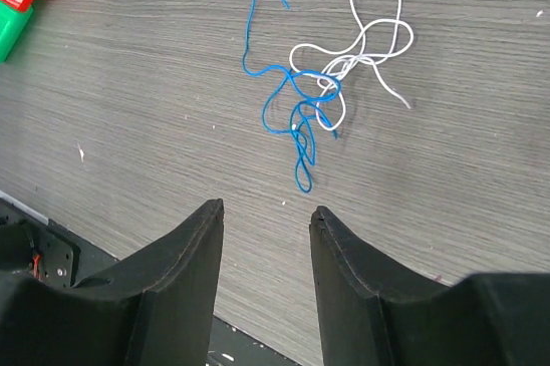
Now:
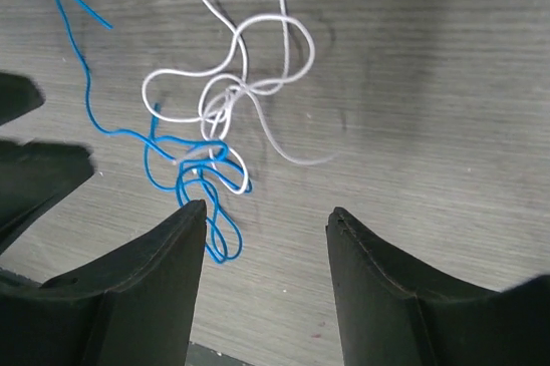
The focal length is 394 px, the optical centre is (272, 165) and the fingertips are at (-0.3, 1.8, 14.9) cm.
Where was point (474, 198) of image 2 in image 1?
[496, 157]
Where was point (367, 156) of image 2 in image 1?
[427, 121]
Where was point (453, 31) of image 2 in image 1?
[495, 42]
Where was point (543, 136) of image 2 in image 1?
[545, 112]
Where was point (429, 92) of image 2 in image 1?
[476, 78]
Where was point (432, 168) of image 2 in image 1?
[470, 133]
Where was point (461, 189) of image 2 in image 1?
[488, 149]
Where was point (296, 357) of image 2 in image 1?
[313, 329]
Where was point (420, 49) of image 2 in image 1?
[474, 51]
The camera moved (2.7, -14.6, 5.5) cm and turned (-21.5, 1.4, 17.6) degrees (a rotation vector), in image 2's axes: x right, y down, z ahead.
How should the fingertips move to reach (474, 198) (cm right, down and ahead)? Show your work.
In image 1: (496, 157)
Lens distortion: small
Without the rotation = (496, 157) rotated by (21.5, -1.4, -17.6) degrees = (471, -73)
Parallax in y = -73 - 198 = -271 px
Pixels from centre = -73 - 165 = -238 px
Depth = (focal length × move down - pixels from centre × move ahead) / parallax = (394 × (-14.6) - (-238) × 5.5) / (-271) = (-5752.4 - (-1309)) / (-271) = -4443.4 / (-271) = 16.4 cm
Right of the camera = (x - centre x) × depth / focal length = (474 - 272) × 16.4 / 394 = 8.4 cm
Down from the camera = (y - centre y) × depth / focal length = (198 - 165) × 16.4 / 394 = 1.4 cm
From the fingertips = (right, down, depth) - fingertips = (8.4, 1.4, 16.4) - (-0.3, 1.8, 14.9) = (8.7, -0.4, 1.5) cm
If I closed now, would that point be between the fingertips? no
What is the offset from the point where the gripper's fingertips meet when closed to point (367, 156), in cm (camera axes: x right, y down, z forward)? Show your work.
In image 1: (427, 121)
Lens distortion: small
Without the rotation = (427, 121) rotated by (21.5, -1.4, -17.6) degrees = (390, -93)
Parallax in y = -93 - 156 = -249 px
Pixels from centre = -93 - 165 = -258 px
Depth = (focal length × move down - pixels from centre × move ahead) / parallax = (394 × (-14.6) - (-258) × 5.5) / (-249) = (-5752.4 - (-1419)) / (-249) = -4333.4 / (-249) = 17.4 cm
Right of the camera = (x - centre x) × depth / focal length = (367 - 272) × 17.4 / 394 = 4.2 cm
Down from the camera = (y - centre y) × depth / focal length = (156 - 165) × 17.4 / 394 = -0.4 cm
From the fingertips = (right, down, depth) - fingertips = (4.2, -0.4, 17.4) - (-0.3, 1.8, 14.9) = (4.5, -2.2, 2.5) cm
If I closed now, would that point be between the fingertips? no
